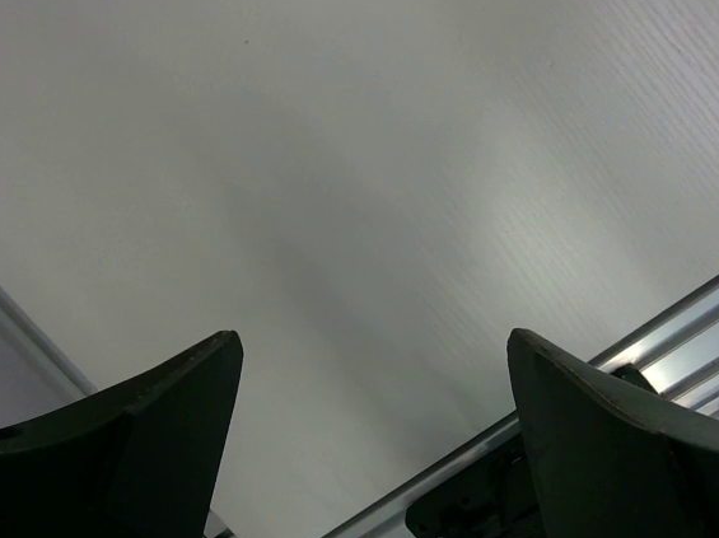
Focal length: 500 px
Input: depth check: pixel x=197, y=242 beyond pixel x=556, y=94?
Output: Yes
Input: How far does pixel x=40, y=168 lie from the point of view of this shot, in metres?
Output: The camera is 0.355m from pixel x=40, y=168.
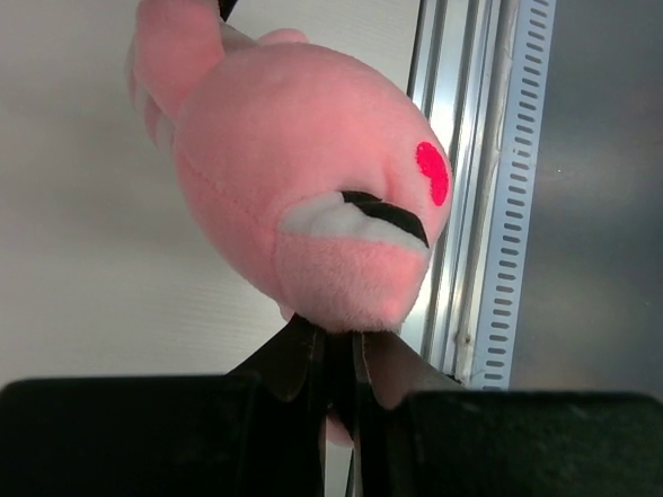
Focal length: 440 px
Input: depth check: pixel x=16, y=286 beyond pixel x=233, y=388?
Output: Yes
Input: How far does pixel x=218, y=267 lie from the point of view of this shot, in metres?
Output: The camera is 0.314m from pixel x=218, y=267.
